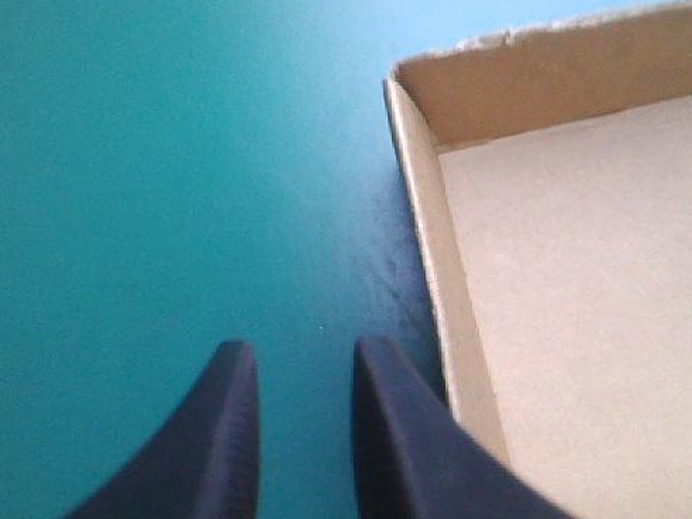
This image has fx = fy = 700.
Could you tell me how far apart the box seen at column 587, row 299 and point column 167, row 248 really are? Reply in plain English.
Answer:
The Euclidean distance from the box seen at column 587, row 299 to point column 167, row 248 measures 0.198 m.
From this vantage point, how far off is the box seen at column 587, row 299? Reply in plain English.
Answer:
By my estimate, the box seen at column 587, row 299 is 0.315 m from the camera.
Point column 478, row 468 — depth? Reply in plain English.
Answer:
Measured from the camera, point column 478, row 468 is 0.081 m away.
